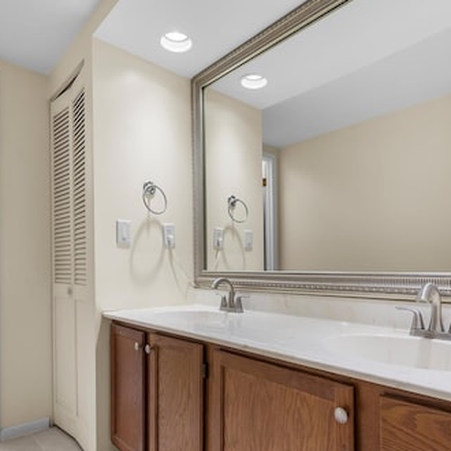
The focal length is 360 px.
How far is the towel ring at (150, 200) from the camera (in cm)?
201.2
